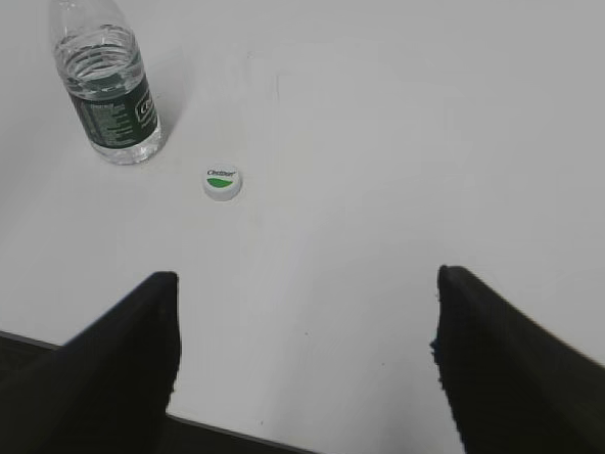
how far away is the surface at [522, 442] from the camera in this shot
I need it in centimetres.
8
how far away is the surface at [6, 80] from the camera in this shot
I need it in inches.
19
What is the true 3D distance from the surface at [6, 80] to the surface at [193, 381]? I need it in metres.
0.35
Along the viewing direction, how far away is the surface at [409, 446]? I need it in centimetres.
33
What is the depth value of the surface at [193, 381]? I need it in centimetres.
34
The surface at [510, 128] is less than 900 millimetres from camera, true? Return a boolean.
True
